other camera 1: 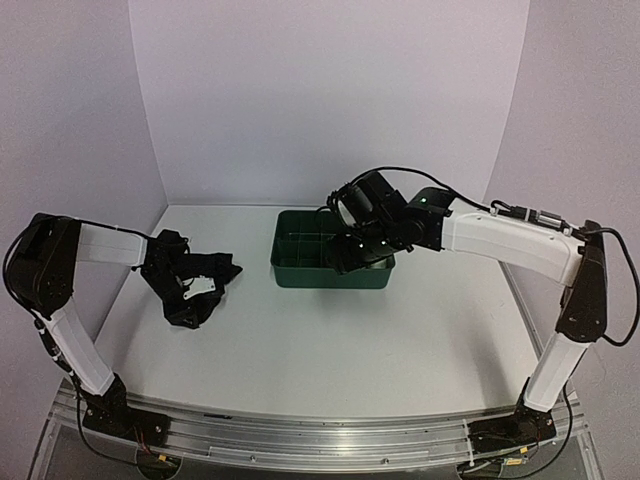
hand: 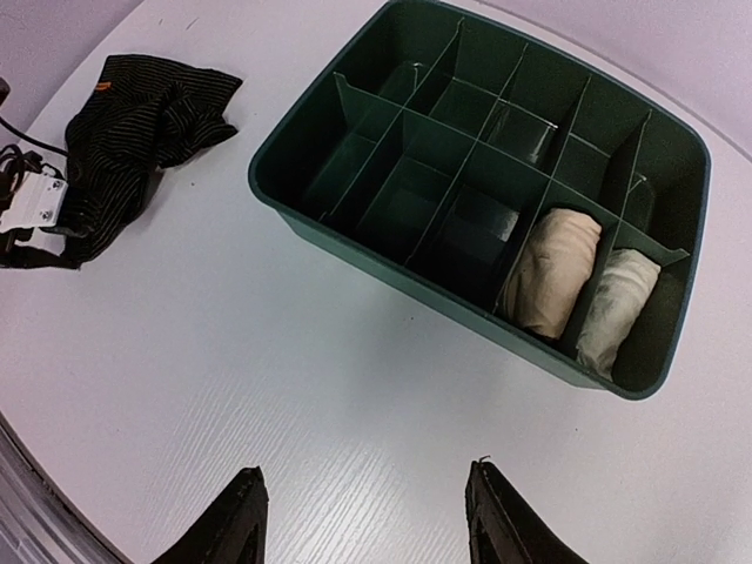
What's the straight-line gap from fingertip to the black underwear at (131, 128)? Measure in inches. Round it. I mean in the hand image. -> 15 in
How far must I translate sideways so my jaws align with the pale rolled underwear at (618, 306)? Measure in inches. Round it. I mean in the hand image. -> 7 in to the right
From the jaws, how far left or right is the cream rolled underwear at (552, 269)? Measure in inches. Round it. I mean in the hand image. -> 5 in to the right
